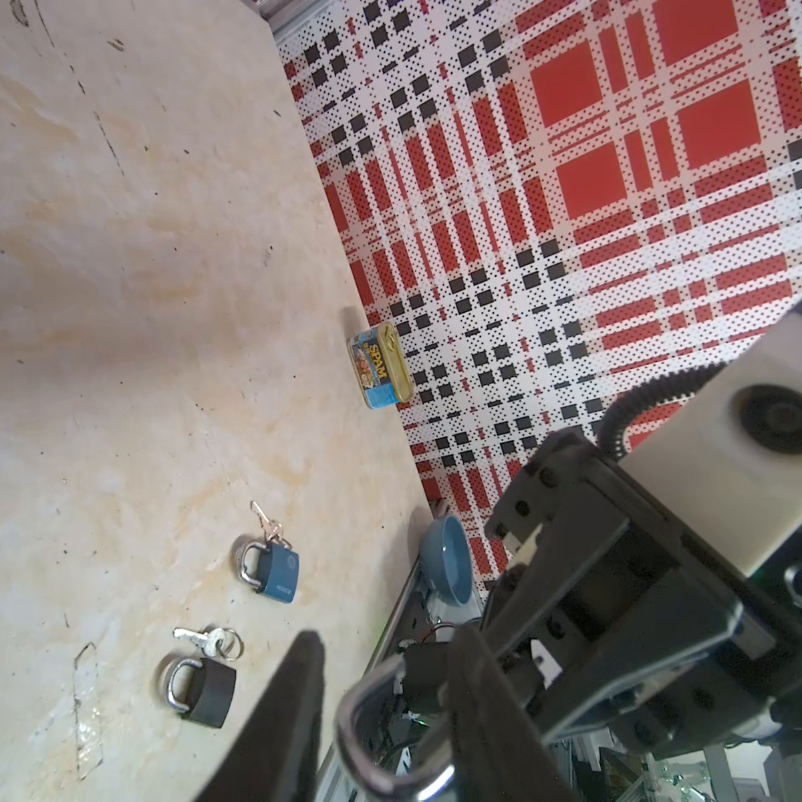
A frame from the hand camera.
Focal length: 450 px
best vertical move in the frame to get closer to the black padlock at (209, 694): down
For the blue padlock at (276, 563) versus the black padlock at (209, 694) in the camera frame, the vertical direction is up.
the way the blue padlock at (276, 563) has to move sideways to be horizontally centred in the shot: right.
